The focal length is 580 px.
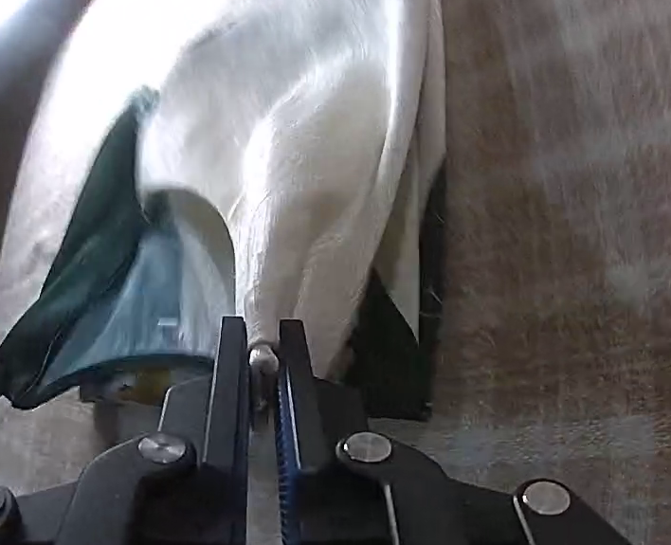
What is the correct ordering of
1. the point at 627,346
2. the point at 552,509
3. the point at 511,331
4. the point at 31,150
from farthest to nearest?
1. the point at 31,150
2. the point at 511,331
3. the point at 627,346
4. the point at 552,509

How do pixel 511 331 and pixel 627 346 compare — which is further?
pixel 511 331

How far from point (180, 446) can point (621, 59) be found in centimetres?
15.2

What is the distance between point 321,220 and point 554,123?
0.076 meters

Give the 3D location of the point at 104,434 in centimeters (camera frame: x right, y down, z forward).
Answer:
(-12.7, 9.6, 30.7)

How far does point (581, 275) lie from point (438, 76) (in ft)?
0.284

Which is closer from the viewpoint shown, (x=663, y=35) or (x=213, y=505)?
(x=213, y=505)

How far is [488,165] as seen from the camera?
6.94 inches

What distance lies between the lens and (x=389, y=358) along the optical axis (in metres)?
0.174

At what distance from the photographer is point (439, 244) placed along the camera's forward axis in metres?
0.183

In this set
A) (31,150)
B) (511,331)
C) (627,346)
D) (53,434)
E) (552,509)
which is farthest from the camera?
(31,150)

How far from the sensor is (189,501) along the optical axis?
2.95 inches

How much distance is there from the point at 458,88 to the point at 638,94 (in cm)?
6.6

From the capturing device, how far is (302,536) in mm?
72

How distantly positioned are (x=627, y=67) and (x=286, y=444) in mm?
137

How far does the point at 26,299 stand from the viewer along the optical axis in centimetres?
49.5

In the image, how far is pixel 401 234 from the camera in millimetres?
178

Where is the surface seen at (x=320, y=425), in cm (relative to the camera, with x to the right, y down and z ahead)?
(-0.2, 2.5, 9.2)

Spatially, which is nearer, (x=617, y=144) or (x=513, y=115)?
(x=617, y=144)

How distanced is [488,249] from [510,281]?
0.013 metres

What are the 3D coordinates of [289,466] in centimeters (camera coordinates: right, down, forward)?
(-0.6, 2.9, 8.4)

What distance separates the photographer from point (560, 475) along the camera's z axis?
0.138 metres

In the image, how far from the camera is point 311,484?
0.262 feet
